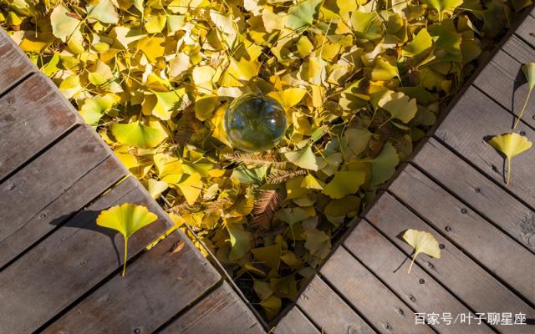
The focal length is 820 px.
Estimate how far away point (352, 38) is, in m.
1.169
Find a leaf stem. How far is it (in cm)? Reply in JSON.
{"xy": [522, 109], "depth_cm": 108.1}
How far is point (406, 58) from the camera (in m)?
1.172
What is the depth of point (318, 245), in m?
1.106
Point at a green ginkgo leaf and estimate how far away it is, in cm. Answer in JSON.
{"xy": [126, 221], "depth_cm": 99.7}
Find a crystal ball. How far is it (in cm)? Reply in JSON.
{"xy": [255, 123], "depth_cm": 106.7}
